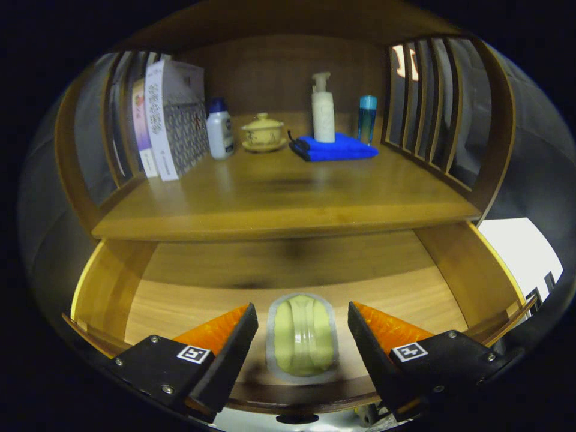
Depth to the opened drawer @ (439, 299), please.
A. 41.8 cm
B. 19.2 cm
B.
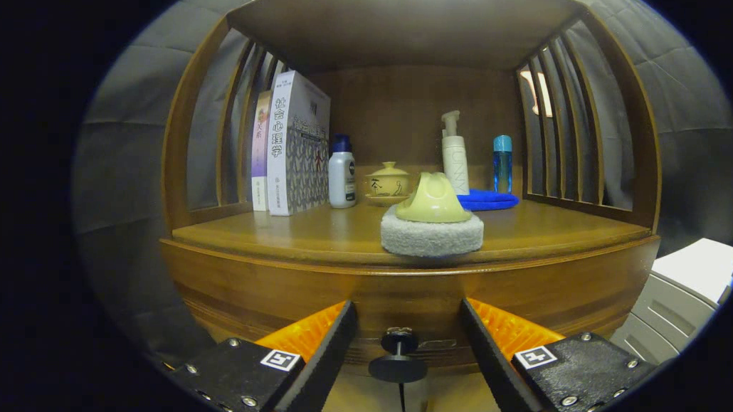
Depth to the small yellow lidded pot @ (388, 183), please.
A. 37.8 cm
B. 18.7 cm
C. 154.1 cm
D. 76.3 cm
A.
